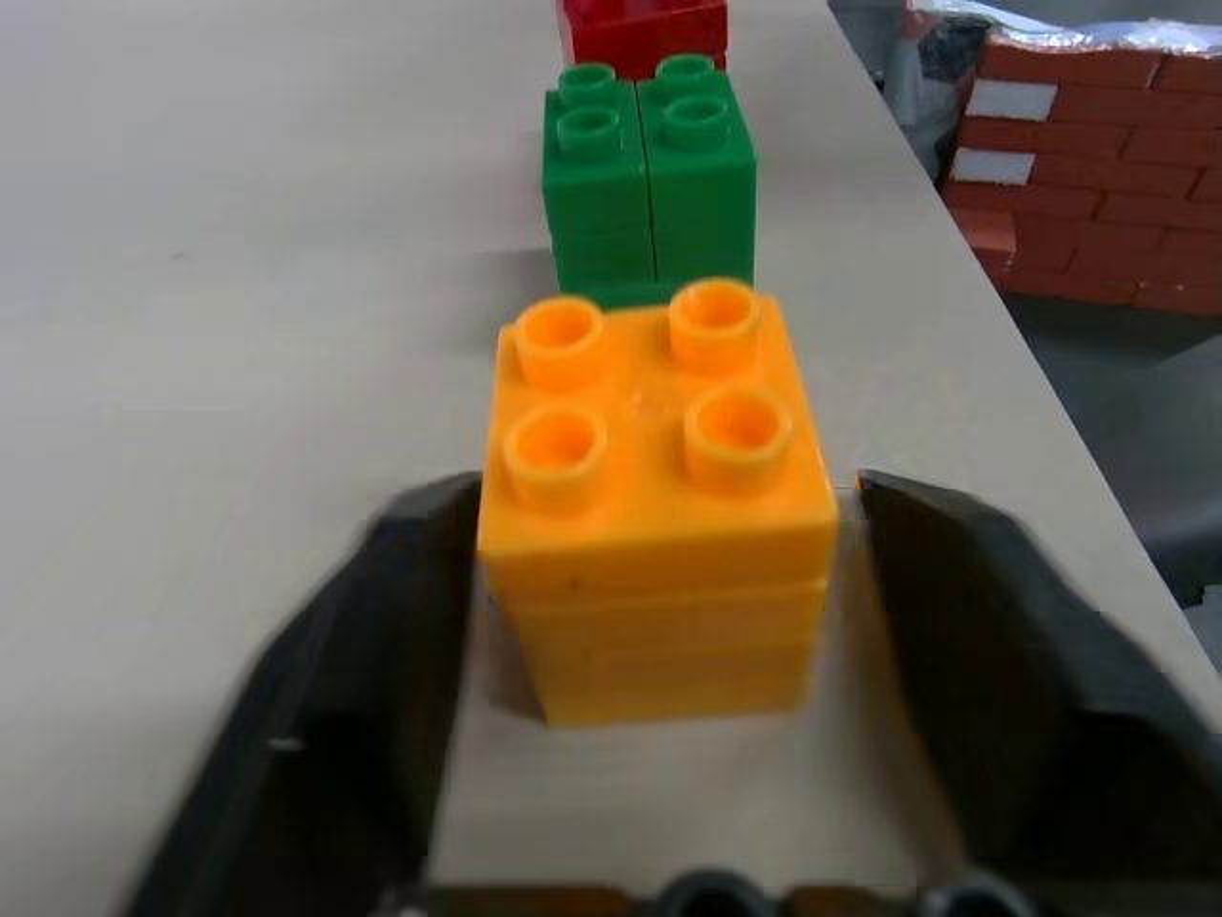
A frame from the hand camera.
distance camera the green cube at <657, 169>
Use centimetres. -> 10.4 centimetres
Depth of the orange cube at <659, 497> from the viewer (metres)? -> 0.068 metres
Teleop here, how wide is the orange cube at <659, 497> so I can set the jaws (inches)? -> 1.3 inches
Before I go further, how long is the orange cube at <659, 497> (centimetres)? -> 4.8 centimetres
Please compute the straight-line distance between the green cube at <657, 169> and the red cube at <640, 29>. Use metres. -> 0.052 metres
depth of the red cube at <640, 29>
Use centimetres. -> 13.8 centimetres
